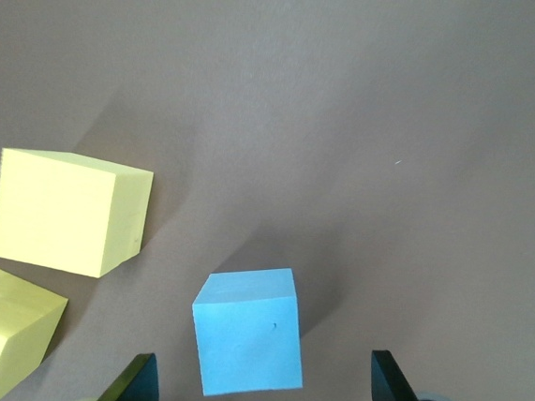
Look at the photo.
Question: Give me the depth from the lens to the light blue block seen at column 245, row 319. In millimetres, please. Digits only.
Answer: 210

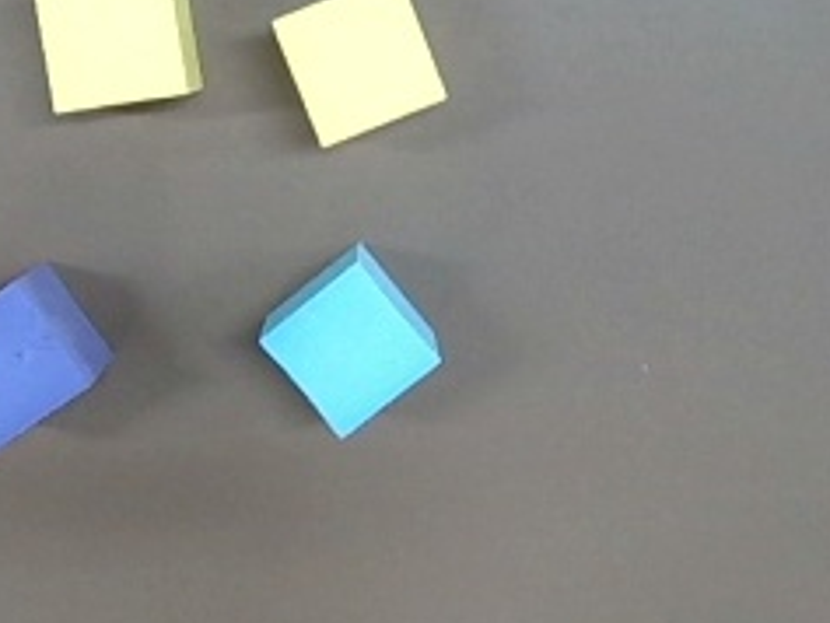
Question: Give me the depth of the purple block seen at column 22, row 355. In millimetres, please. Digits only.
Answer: 624

